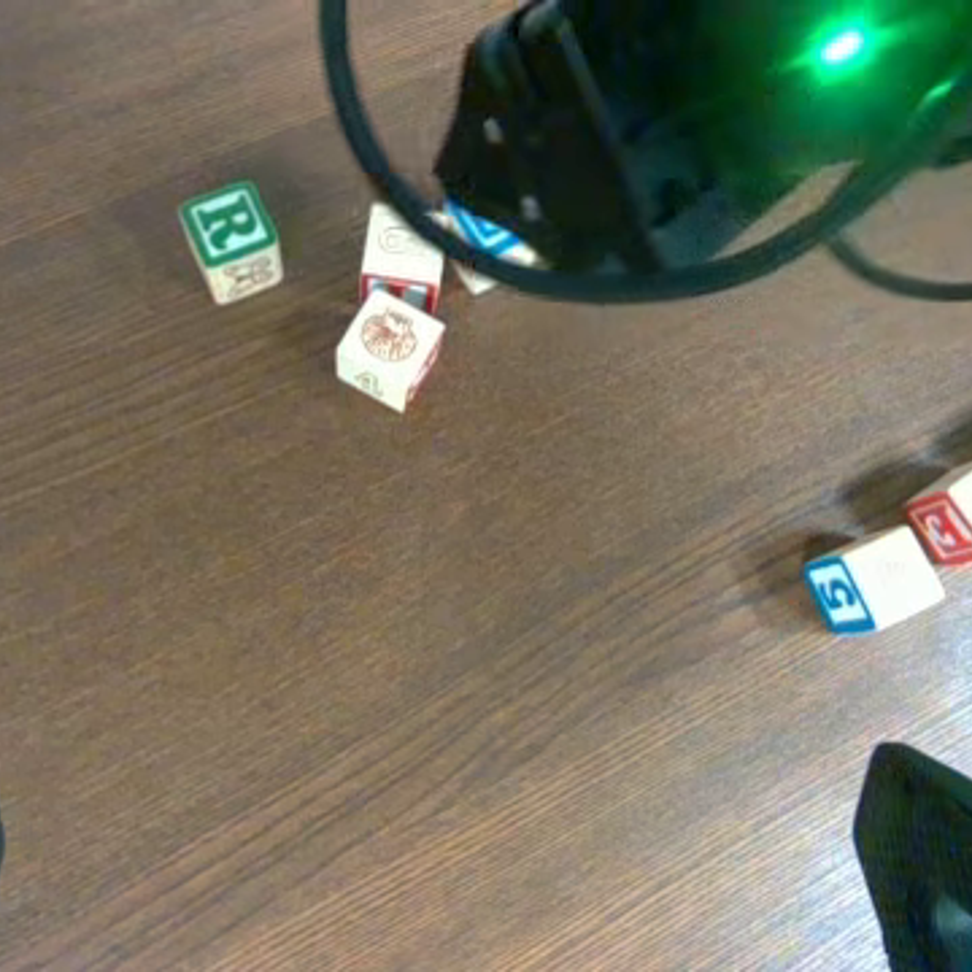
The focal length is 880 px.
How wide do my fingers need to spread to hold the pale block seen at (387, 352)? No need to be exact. Best guess: 33 millimetres.
